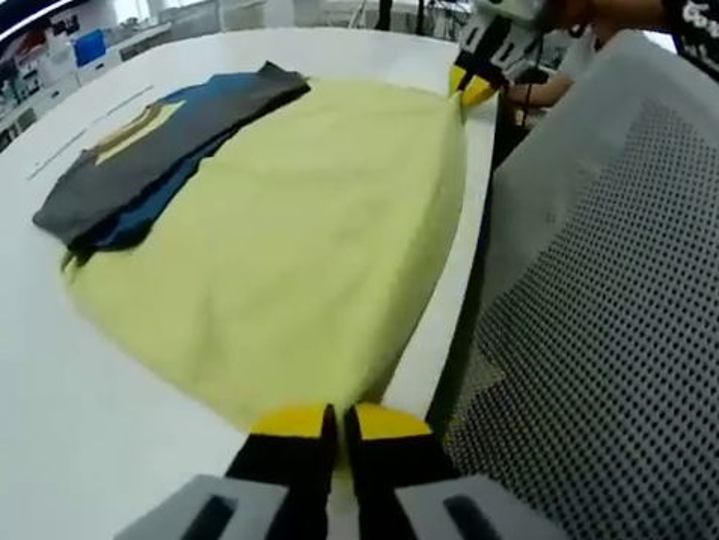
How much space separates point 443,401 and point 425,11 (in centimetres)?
215.9

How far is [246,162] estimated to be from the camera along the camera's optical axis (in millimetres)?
234

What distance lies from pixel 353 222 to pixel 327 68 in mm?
328

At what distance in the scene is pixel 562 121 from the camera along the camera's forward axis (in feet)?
0.54

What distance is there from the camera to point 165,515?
0.04 meters

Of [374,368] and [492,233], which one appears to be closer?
[374,368]

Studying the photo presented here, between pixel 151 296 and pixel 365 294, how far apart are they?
0.403 feet

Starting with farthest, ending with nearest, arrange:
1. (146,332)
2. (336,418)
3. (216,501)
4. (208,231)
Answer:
(208,231)
(146,332)
(336,418)
(216,501)

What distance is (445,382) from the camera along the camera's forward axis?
149mm

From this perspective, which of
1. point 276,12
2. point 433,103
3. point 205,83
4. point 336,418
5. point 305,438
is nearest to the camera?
point 305,438

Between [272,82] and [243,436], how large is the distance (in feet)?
1.22

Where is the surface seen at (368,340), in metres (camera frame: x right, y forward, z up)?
(0.004, 0.141, -0.032)

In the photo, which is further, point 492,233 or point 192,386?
point 492,233

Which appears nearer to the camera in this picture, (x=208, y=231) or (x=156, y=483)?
(x=156, y=483)

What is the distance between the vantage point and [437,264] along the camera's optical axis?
0.564 feet

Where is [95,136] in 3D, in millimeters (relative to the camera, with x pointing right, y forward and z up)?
(-381, 314, 199)

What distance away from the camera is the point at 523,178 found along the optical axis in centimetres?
19.0

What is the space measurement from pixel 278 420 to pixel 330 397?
0.04 metres

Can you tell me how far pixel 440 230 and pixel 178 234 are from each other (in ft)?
0.55

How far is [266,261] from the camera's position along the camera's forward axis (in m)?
0.17

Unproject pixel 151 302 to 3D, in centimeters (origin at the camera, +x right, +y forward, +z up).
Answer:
(-11.8, 15.3, -1.9)

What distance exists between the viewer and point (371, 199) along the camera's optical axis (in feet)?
0.67

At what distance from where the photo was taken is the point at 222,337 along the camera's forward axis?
0.14 m
